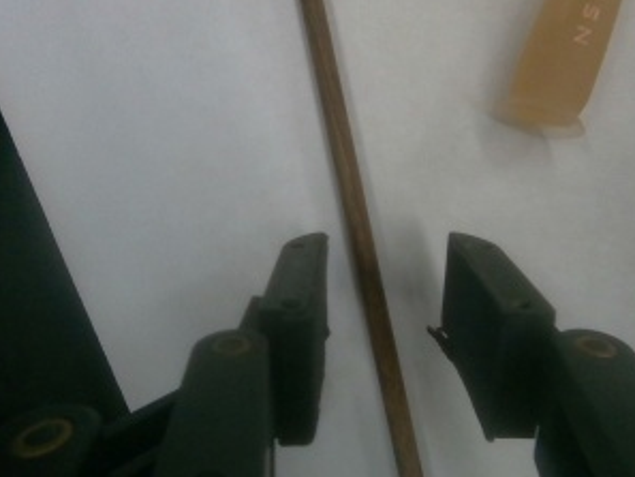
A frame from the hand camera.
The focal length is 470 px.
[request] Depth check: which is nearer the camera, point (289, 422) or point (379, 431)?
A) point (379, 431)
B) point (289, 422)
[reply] B
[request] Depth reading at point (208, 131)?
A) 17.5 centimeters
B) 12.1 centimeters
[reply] B
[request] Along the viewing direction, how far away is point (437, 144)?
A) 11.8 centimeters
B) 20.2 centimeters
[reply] A
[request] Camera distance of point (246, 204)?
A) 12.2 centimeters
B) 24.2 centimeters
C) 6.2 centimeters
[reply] A
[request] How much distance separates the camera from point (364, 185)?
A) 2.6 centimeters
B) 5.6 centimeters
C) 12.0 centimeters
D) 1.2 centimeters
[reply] C
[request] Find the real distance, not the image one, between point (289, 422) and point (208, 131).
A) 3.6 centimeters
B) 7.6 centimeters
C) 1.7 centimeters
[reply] B
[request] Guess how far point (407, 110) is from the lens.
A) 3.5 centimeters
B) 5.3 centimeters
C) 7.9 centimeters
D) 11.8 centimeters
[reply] D
